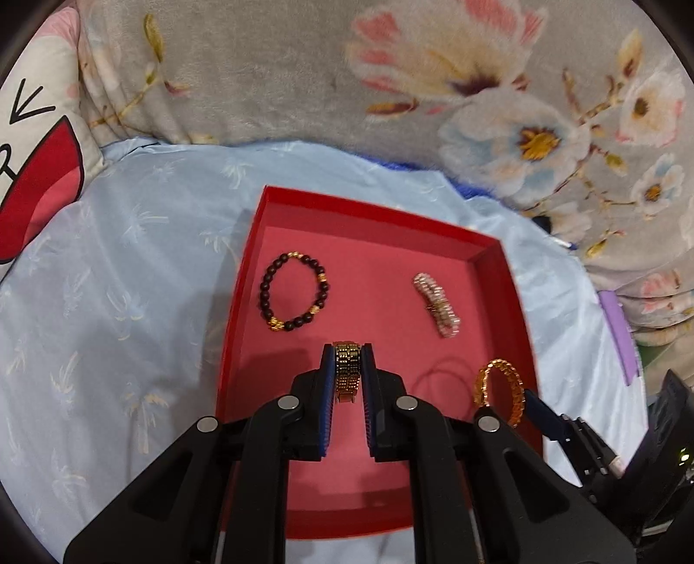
Guess how far pixel x=128, y=328 is from the lens. In meters, please. 0.153 meters.
Depth estimate for pixel x=292, y=322, please. In meters, please. 0.196 meters.
how far away is pixel x=325, y=464 from the camera in this shot
In meters, please. 0.153 meters.
I'd like the distance from the camera to pixel x=474, y=336. In meters, please. 0.240 meters.
Estimate the real-world distance between pixel x=292, y=322 and pixel x=471, y=221. In meters, please. 0.235 meters.
how far away is pixel x=471, y=221 from the camera in this shot
In meters, please. 0.289 meters.
Out of pixel x=452, y=95 and pixel x=207, y=374, which is closer in? Pixel x=207, y=374.
